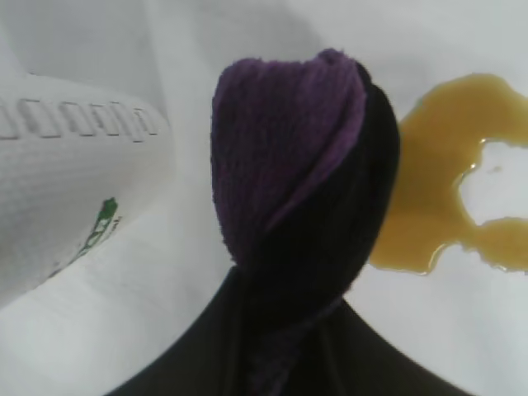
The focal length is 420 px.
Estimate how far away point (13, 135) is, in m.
0.095
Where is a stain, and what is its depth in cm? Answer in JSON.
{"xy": [470, 110], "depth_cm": 14.7}
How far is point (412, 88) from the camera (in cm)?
15.1
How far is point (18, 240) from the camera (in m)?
0.093
